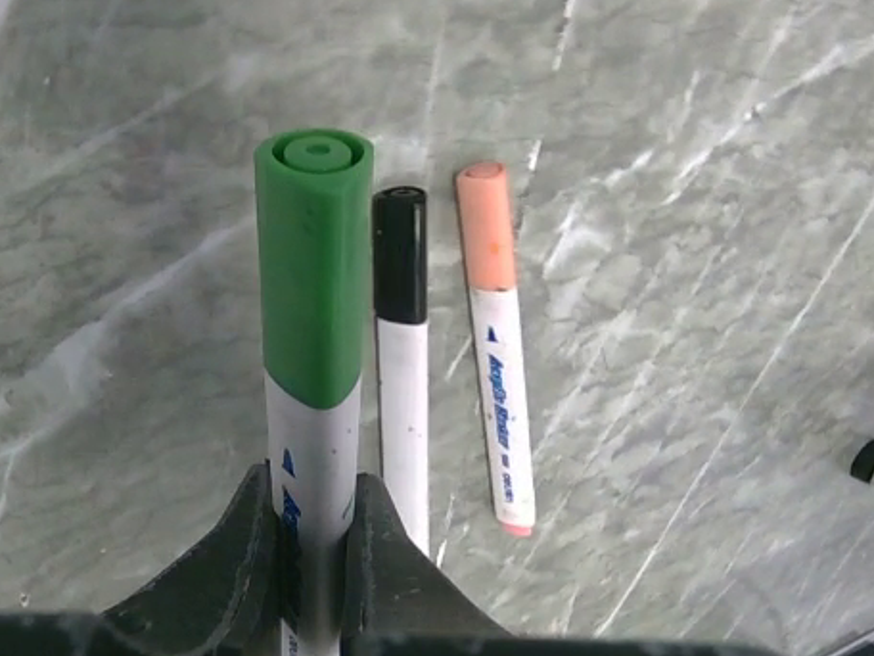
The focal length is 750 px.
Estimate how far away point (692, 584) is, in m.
0.35
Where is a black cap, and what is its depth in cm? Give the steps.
Position in the image: (401, 238)
Opposite edges: (399, 187), (399, 321)
Apparent size = 321 − 187 = 134 px
Physical size ≈ 3.2 cm
Distance = focal length × physical size ÷ apparent size = 750 × 3.2 ÷ 134 = 17.9 cm
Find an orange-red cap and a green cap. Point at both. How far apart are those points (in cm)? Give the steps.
Orange-red cap: pixel (482, 183), depth ≈ 17.6 cm
Green cap: pixel (311, 173), depth ≈ 7.5 cm
Difference across the image ≈ 4.4 cm
Depth difference = 17.6 − 7.5 = 10.1 cm
Total distance = √(difference across the image² + depth difference²) = √(4.4² + 10.1²) = 11.0 cm
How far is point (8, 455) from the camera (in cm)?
15.5
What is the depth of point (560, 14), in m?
0.18
